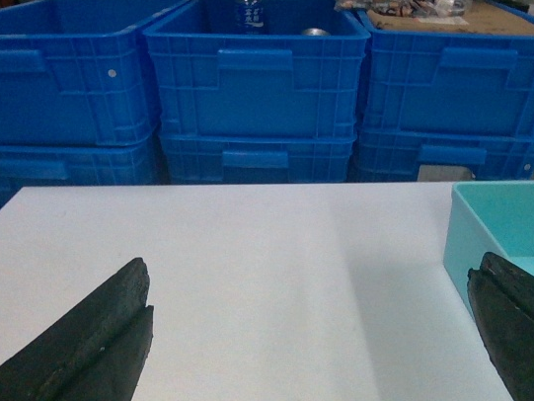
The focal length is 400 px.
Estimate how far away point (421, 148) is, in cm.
65.0
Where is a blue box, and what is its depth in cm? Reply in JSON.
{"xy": [429, 82], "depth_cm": 60.9}
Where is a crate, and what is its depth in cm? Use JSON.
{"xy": [277, 84], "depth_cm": 57.6}
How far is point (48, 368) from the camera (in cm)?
6.6
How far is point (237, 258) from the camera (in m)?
0.467
